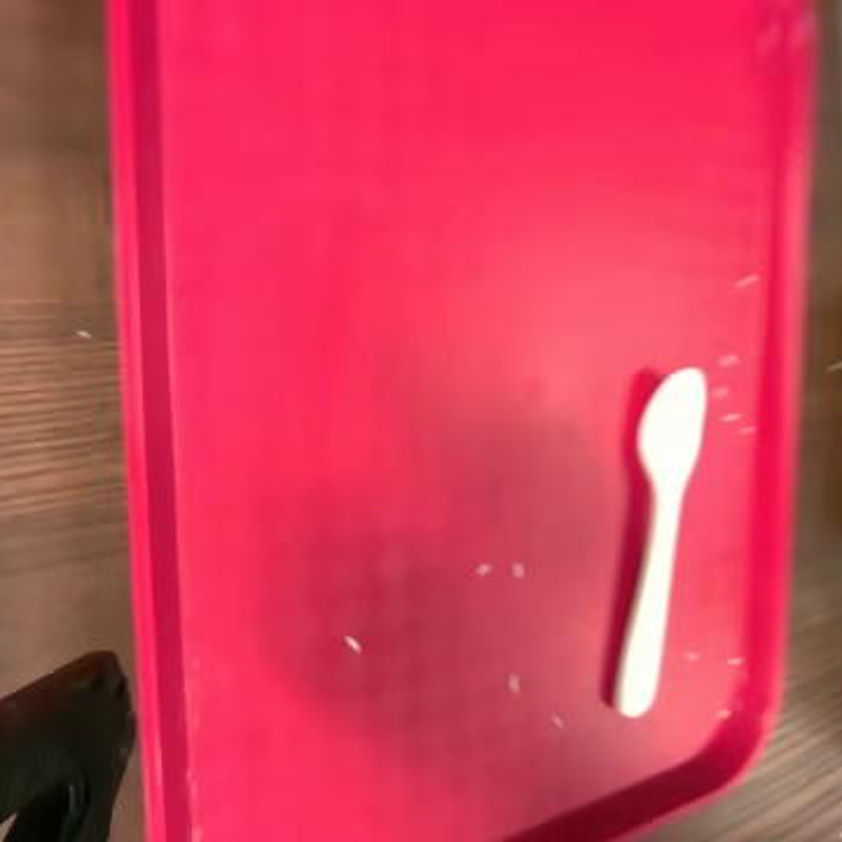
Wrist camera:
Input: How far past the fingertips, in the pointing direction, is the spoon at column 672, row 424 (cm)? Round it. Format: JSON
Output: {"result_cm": 23}
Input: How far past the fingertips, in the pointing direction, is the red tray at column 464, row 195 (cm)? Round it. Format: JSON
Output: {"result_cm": 22}
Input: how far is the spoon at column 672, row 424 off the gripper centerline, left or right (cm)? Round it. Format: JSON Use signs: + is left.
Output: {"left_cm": -7}
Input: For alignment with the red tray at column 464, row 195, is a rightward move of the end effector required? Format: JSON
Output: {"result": false}
